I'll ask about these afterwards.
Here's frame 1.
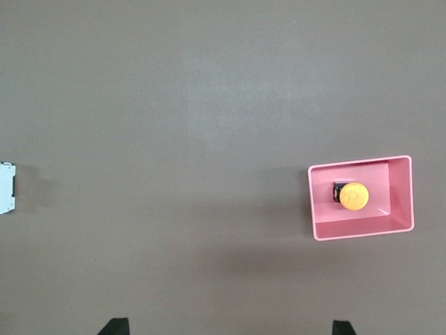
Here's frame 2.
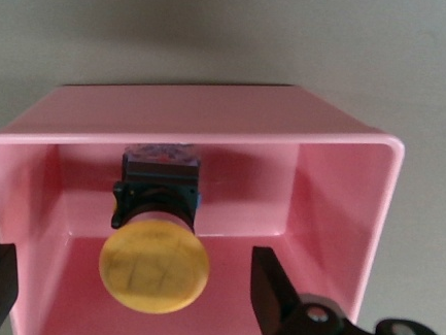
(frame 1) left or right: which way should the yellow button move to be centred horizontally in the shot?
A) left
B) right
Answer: A) left
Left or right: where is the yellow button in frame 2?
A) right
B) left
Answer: B) left
